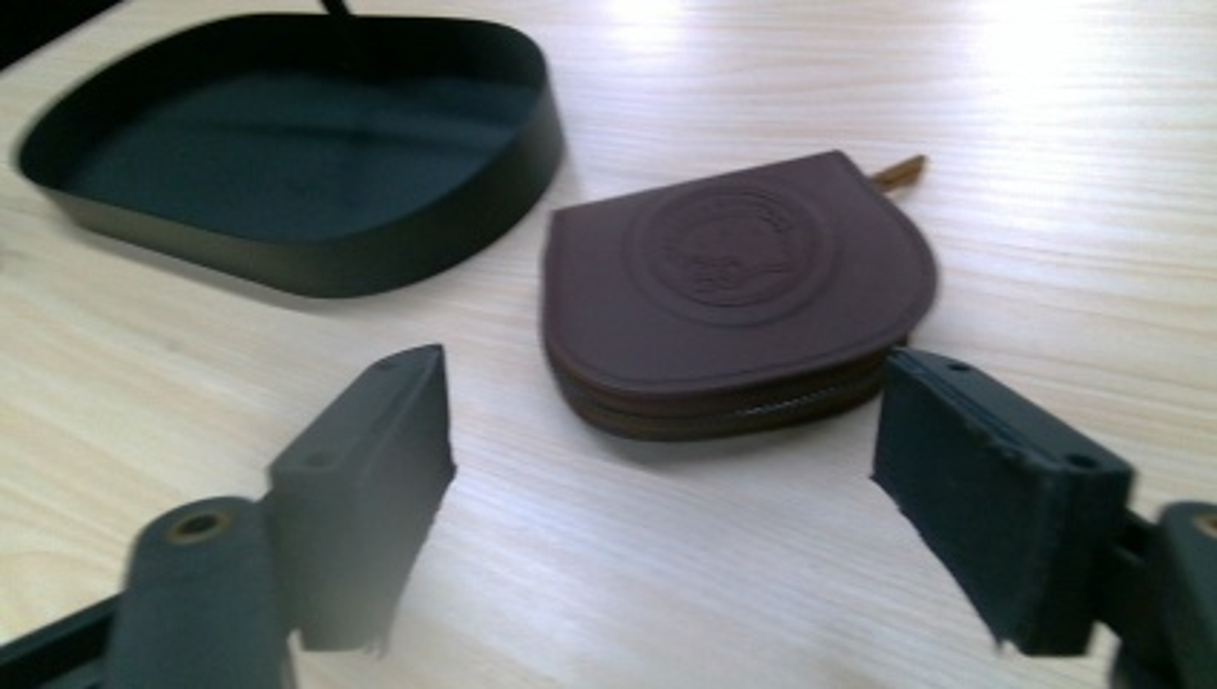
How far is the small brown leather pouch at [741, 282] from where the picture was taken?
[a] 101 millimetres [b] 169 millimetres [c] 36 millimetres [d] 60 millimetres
b
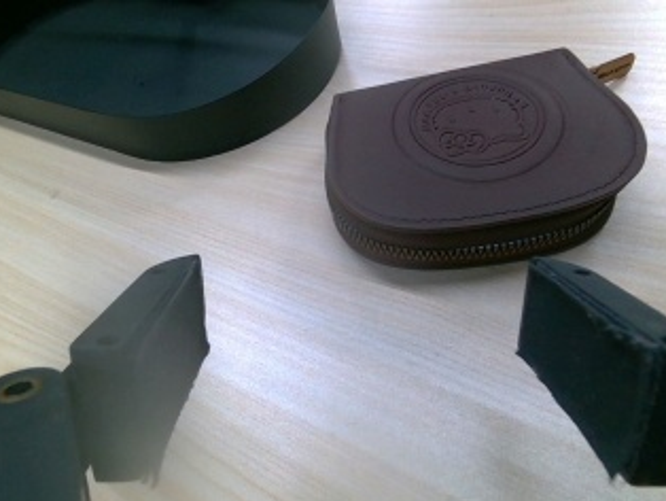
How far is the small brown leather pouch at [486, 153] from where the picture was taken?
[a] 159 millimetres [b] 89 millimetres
a
